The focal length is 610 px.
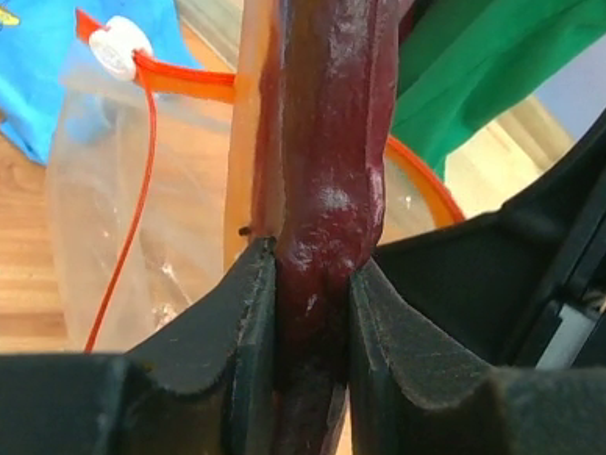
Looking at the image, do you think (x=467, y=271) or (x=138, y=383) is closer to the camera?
(x=138, y=383)

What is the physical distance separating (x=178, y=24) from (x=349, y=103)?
406mm

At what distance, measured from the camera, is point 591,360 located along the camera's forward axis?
138 mm

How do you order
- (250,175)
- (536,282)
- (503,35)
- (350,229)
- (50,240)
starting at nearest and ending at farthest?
1. (350,229)
2. (250,175)
3. (536,282)
4. (503,35)
5. (50,240)

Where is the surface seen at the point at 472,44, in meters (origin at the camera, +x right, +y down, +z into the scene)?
(0.100, -0.108, 0.351)

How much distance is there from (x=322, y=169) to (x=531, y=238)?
0.08 meters

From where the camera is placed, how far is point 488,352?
0.17 meters

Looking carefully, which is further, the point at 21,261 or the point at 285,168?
the point at 21,261

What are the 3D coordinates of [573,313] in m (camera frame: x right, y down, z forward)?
(0.063, 0.020, 0.142)

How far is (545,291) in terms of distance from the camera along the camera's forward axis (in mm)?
151

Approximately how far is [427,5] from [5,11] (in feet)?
0.93

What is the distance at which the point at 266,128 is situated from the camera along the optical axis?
128mm

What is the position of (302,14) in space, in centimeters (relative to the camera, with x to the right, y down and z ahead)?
(0.0, -3.9, 11.0)

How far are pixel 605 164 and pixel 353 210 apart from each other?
7.6cm

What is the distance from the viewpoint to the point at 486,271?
0.17m

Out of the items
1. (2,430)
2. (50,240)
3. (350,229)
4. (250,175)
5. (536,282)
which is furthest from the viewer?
(50,240)

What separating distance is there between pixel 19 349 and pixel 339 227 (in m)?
0.29

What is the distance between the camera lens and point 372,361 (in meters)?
0.08

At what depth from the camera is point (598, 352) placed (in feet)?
0.45

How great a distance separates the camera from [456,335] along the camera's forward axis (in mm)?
176

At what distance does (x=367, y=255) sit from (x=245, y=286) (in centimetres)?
2.4

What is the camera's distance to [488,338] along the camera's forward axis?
17.0 centimetres
